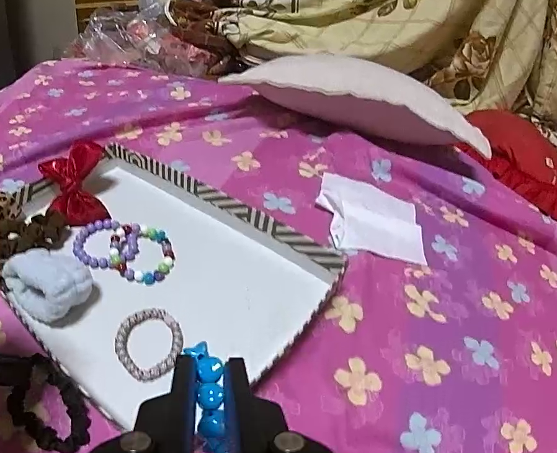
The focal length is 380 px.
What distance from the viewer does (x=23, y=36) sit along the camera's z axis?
140.9cm

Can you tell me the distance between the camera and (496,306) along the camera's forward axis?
0.375 metres

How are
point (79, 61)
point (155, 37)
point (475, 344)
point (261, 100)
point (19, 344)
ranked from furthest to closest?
point (155, 37), point (79, 61), point (261, 100), point (475, 344), point (19, 344)

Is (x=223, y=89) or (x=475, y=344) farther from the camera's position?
(x=223, y=89)

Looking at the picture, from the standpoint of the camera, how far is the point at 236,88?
73.6cm

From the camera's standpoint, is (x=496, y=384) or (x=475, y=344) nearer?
(x=496, y=384)

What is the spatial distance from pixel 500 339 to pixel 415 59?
0.737 metres

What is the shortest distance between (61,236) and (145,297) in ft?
0.433

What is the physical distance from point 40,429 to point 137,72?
0.845m

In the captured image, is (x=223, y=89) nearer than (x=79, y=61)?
Yes

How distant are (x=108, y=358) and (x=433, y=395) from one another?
26.7 cm

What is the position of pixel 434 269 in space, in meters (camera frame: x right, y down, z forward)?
(0.179, 0.043, 0.405)

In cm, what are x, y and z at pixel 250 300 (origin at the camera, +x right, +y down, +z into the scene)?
(-2.4, 6.4, 32.7)

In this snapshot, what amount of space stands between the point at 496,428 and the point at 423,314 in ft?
0.438

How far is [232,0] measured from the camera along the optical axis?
98.1 centimetres

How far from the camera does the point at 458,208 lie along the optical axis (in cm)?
52.3

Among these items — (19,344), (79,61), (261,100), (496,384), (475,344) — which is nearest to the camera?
(19,344)

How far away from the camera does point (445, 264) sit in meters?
0.416

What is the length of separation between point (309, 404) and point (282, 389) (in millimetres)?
24

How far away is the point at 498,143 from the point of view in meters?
0.646

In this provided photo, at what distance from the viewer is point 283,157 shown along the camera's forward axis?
1.799 feet

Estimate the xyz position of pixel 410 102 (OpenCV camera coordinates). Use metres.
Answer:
(0.205, -0.187, 0.530)

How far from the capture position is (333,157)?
1.821 ft
